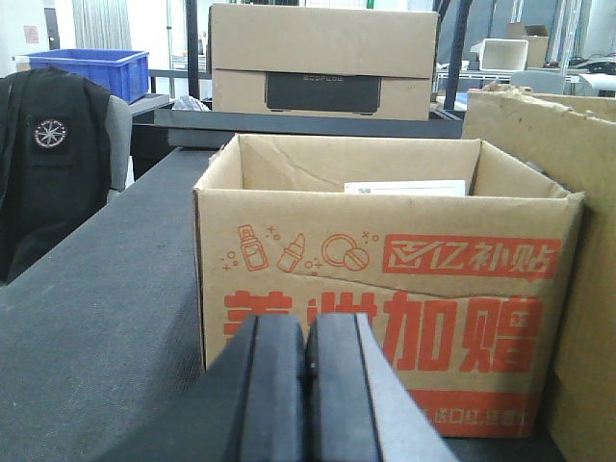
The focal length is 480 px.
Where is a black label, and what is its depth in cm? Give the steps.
Location: (323, 94)
Edge pixels: (266, 90), (378, 95)
Size in the image = sqrt((378 - 266)**2 + (95 - 90)**2) = 112 px
Actual size ~ 25.7 cm
Depth = focal length * actual size / size in the image = 480 * 25.7 / 112 = 110.1 cm
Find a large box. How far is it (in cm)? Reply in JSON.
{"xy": [549, 245], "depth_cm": 26.7}
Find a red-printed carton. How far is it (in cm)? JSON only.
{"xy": [386, 289], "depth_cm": 27.6}
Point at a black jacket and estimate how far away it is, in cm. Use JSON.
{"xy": [47, 163], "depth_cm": 111.7}
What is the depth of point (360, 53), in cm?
104.6
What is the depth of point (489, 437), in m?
0.308
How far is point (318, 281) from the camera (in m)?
0.282
